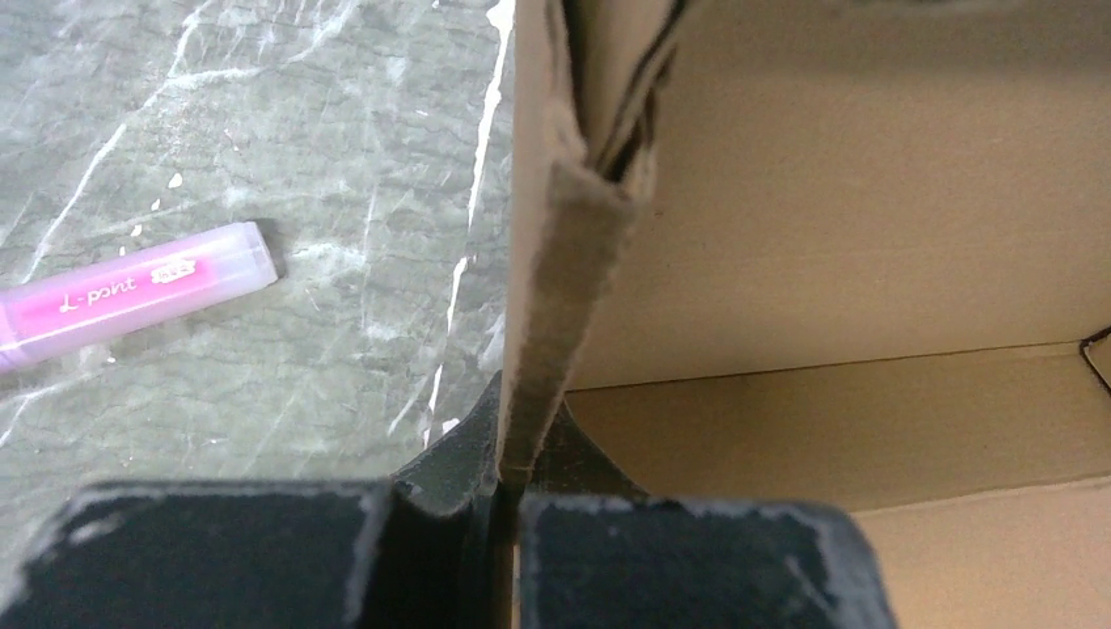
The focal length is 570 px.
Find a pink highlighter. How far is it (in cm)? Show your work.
Location: (91, 304)
Opposite edges: (117, 258), (140, 328)
Apparent size = √((140 - 117)² + (328 - 258)²) = 74 px
Actual size ≈ 2.3 cm
Distance = focal length × actual size / apparent size = 570 × 2.3 / 74 = 17.7 cm
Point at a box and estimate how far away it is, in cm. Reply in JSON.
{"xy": [827, 163], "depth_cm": 12.8}
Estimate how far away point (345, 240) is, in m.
0.204
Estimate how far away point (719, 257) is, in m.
0.154
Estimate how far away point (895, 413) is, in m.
0.223
